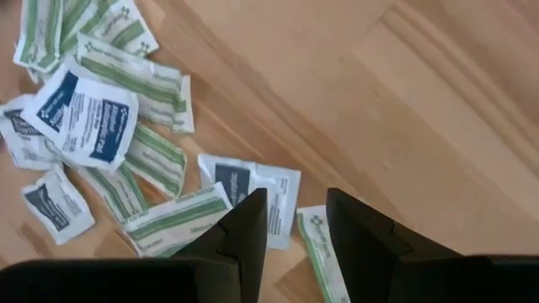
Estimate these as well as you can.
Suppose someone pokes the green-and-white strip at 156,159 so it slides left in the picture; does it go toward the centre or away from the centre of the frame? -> Away from the centre.
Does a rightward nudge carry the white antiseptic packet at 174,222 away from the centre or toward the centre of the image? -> Toward the centre.
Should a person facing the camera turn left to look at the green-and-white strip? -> No.
